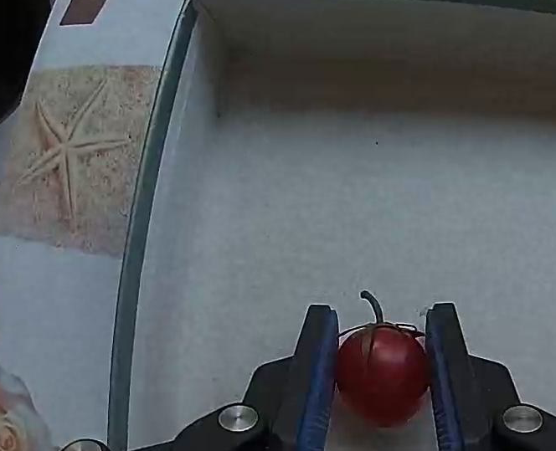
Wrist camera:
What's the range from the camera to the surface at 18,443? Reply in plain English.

The scene depth at the surface at 18,443 is 152 mm.

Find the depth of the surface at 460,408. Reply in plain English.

The depth of the surface at 460,408 is 80 mm.

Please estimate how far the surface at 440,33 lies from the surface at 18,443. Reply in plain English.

The Euclidean distance from the surface at 440,33 to the surface at 18,443 measures 186 mm.

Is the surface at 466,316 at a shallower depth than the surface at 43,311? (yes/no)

Yes

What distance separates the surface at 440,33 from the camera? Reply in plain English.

The depth of the surface at 440,33 is 126 mm.

